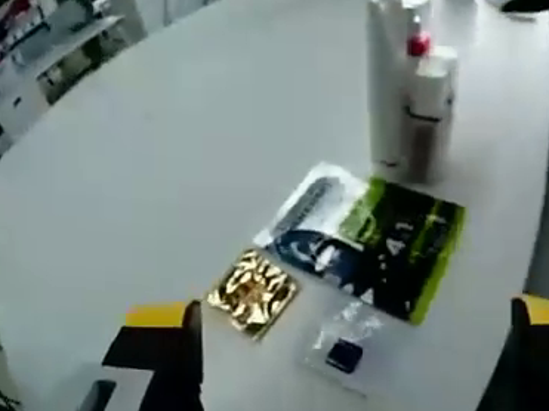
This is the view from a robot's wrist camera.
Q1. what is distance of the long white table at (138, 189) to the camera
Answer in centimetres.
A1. 39.0

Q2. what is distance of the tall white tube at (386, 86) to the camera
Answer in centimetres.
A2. 20.3

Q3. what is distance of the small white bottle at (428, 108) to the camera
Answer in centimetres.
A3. 21.2

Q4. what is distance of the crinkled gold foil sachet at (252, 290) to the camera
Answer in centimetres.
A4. 26.1

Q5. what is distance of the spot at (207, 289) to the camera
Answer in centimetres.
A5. 27.3

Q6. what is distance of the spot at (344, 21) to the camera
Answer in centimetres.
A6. 60.0

